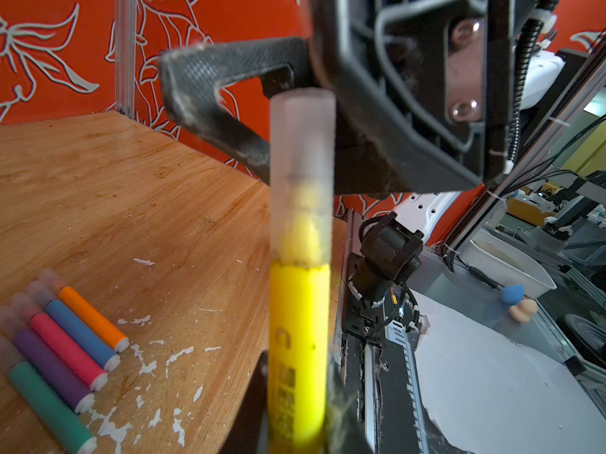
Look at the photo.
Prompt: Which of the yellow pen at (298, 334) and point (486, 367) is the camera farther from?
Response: Point (486, 367)

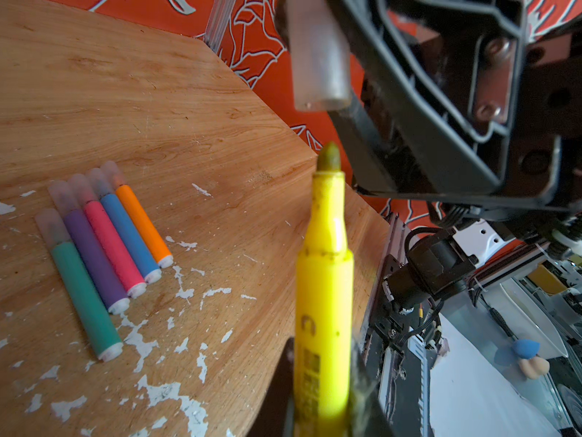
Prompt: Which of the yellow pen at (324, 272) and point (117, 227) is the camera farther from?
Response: Point (117, 227)

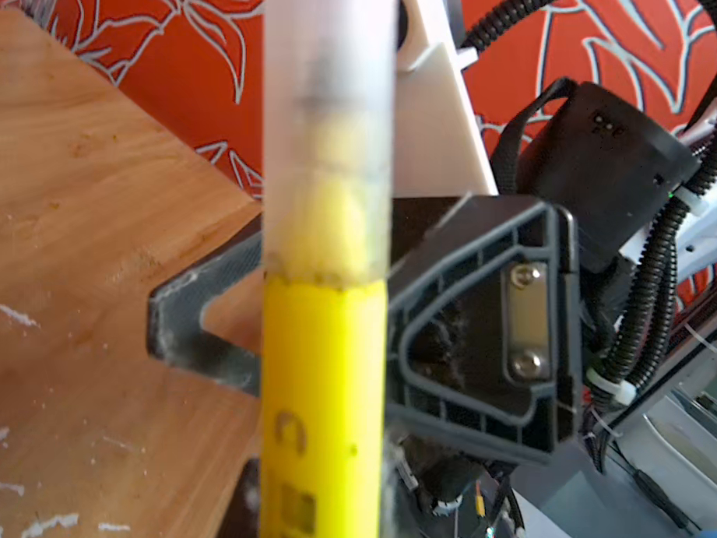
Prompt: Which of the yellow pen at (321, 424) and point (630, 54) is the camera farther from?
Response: Point (630, 54)

